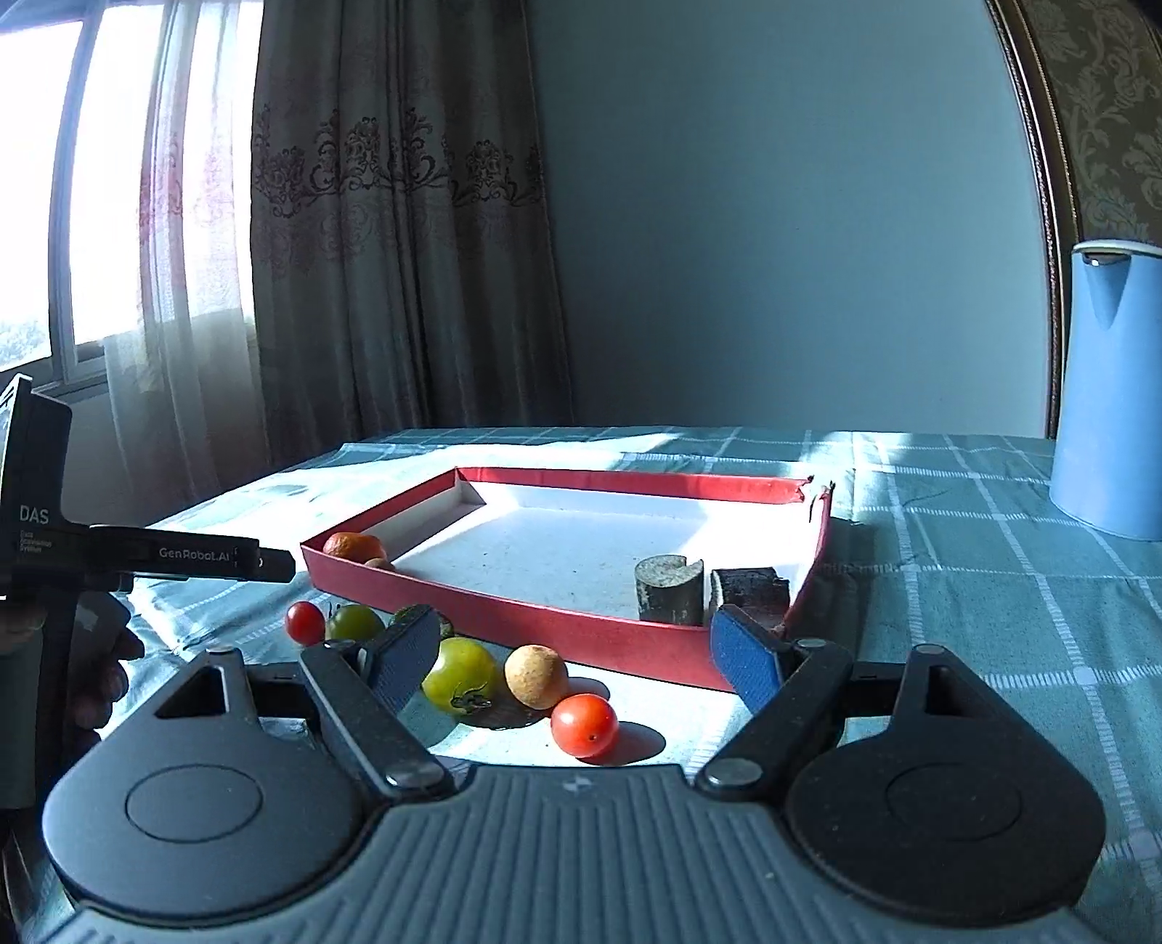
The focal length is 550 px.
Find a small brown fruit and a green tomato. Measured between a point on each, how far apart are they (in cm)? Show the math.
Small brown fruit: pixel (534, 670), depth ≈ 22.1 cm
Green tomato: pixel (462, 680), depth ≈ 21.4 cm
Difference across the image ≈ 3.0 cm
Depth difference = 22.1 - 21.4 = 0.7 cm
Distance = √(difference across the image² + depth difference²) = √(3.0² + 0.7²) = 3.1 cm
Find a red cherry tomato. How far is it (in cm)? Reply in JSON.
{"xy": [582, 722], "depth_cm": 18.8}
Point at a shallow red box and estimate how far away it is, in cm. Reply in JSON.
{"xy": [502, 549], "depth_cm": 38.8}
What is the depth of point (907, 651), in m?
0.22
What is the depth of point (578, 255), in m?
1.39
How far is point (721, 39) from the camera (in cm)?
93.8
